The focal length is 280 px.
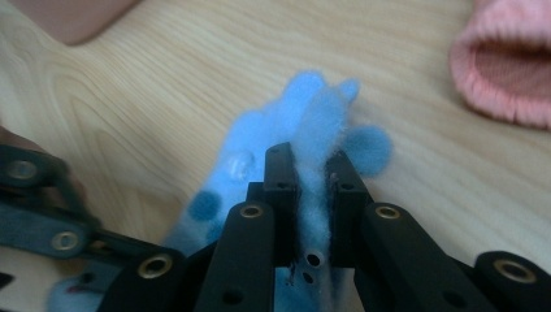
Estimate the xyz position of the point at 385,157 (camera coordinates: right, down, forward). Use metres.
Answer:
(0.045, 0.001, 0.114)

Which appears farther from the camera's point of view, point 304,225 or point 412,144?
point 412,144

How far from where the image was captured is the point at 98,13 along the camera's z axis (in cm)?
22.6

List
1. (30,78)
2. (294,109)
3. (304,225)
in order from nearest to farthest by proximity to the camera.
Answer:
(304,225) → (294,109) → (30,78)

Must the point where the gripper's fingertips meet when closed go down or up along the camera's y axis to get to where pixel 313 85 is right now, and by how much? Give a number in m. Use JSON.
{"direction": "up", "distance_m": 0.032}

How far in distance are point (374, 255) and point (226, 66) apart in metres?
0.15

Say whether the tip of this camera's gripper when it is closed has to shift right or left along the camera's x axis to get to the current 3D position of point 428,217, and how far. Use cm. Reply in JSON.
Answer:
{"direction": "right", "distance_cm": 5.1}

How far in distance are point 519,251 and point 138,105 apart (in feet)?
0.67

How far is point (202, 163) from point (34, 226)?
7.9cm

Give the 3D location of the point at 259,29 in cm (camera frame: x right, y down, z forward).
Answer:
(-1.1, -8.5, 19.0)

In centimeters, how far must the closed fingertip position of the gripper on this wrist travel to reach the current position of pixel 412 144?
5.5

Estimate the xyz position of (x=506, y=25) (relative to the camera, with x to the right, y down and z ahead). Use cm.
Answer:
(7.8, -4.4, 9.5)

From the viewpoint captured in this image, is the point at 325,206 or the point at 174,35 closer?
the point at 325,206

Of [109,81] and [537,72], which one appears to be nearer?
[537,72]

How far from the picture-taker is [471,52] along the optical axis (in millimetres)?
106

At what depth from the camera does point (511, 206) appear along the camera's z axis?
4.12 inches

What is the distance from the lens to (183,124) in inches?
6.50

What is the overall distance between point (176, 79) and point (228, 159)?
0.332 feet

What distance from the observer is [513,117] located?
4.38 inches

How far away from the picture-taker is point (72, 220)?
7.9cm

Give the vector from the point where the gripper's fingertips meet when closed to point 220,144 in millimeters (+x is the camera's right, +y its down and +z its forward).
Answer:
(-38, -12, 39)

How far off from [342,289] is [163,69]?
0.584 feet

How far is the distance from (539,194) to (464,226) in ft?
0.10

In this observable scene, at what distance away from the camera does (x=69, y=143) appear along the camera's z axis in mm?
182

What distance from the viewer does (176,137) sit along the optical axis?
0.16m

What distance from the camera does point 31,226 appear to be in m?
0.08

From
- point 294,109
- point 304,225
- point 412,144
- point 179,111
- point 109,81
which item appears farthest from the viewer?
point 109,81
